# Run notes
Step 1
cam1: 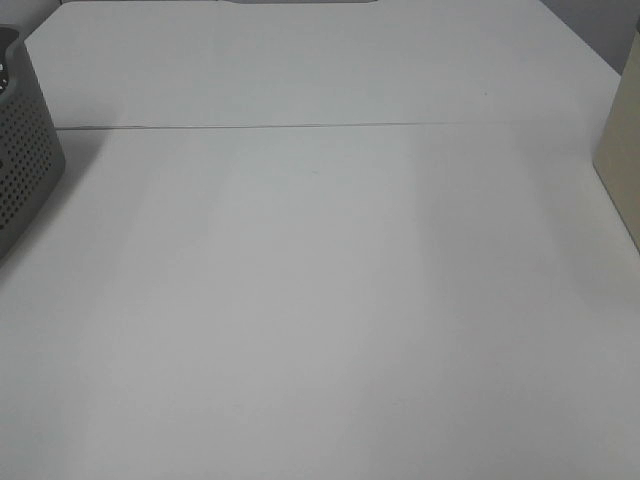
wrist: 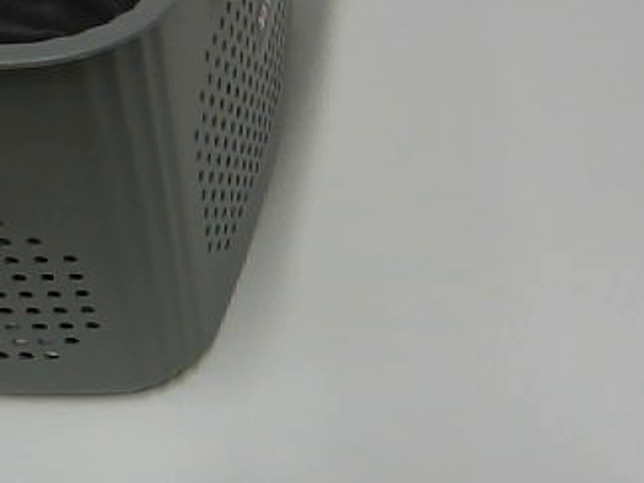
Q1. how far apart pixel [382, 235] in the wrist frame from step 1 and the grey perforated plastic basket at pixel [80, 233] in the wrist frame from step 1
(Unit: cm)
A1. 18.8 centimeters

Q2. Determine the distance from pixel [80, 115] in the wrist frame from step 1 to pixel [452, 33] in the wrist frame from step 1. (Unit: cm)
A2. 35.2 centimeters

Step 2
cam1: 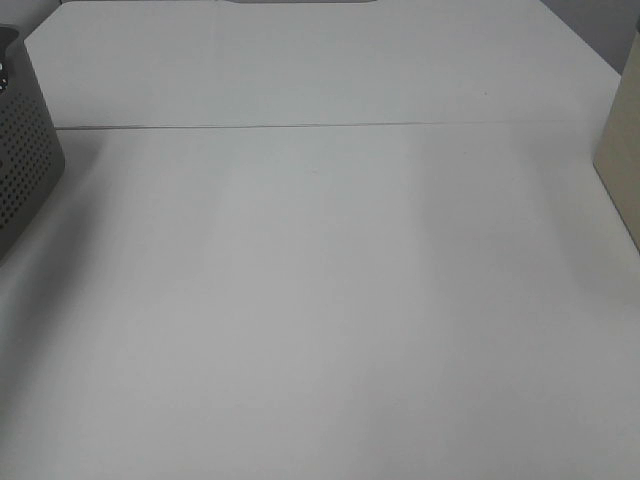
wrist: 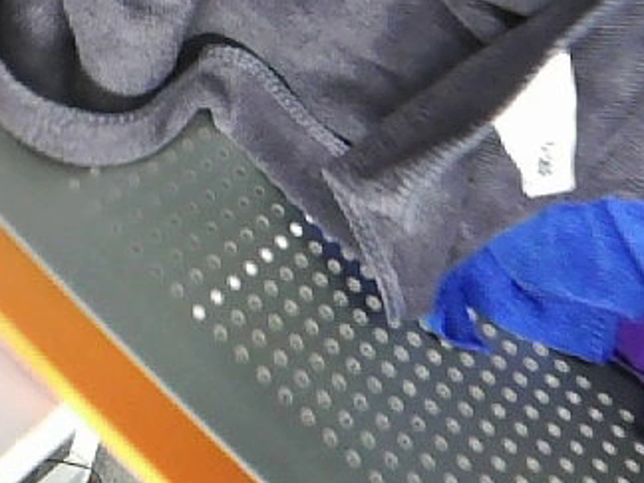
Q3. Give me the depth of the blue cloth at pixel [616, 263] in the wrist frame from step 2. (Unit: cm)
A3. 33.0 centimeters

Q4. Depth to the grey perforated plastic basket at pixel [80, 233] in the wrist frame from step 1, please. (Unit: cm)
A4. 33.7 centimeters

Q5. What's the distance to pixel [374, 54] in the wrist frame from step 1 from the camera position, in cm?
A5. 58.8 centimeters

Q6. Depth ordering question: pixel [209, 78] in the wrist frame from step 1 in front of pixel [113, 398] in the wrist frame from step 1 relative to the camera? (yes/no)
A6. yes

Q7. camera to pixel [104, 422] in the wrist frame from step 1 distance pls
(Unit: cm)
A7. 41.5 centimeters

